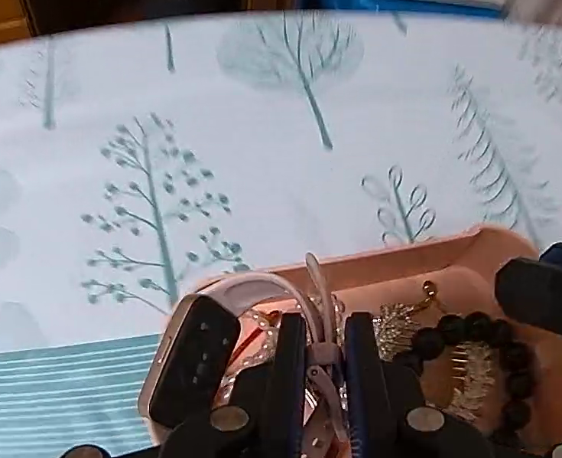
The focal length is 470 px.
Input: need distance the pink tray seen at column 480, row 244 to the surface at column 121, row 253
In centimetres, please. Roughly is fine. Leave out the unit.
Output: 18
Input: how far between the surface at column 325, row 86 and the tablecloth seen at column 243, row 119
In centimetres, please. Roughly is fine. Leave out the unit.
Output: 6
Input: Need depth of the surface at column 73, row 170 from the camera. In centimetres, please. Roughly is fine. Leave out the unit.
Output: 25
